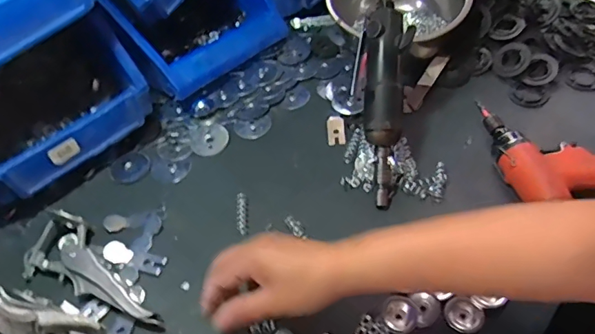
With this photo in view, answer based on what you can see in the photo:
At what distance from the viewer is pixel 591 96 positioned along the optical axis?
57.8 cm

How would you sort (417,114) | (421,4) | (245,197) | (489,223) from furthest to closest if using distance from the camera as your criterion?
(421,4) > (417,114) > (245,197) > (489,223)

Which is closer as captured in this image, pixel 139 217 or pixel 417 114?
pixel 139 217

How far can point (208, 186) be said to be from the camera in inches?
21.85

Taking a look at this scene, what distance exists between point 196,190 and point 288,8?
31.3cm

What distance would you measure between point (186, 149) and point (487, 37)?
0.416m

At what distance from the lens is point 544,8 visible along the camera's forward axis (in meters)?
0.664

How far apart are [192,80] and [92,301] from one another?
0.910 feet

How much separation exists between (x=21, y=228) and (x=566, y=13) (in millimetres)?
742

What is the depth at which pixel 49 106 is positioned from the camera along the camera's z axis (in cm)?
60.8

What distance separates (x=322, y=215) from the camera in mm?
510

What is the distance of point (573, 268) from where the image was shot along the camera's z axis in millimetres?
320

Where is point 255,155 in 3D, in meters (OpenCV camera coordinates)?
(-0.049, -0.013, 0.584)

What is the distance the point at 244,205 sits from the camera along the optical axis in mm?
524

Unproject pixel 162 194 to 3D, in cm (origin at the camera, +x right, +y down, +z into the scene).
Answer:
(-15.0, 3.2, 55.2)

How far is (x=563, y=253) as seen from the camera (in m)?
0.319

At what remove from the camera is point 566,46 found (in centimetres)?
60.9

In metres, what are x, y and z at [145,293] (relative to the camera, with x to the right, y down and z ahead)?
(-0.147, 0.124, 0.475)

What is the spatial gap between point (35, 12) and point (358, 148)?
13.20 inches

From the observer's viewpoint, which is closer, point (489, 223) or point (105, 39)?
point (489, 223)

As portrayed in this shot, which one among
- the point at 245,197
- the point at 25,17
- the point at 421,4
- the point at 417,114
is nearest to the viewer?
the point at 25,17

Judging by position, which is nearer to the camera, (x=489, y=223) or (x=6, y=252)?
(x=489, y=223)

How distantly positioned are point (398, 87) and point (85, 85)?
0.391 m
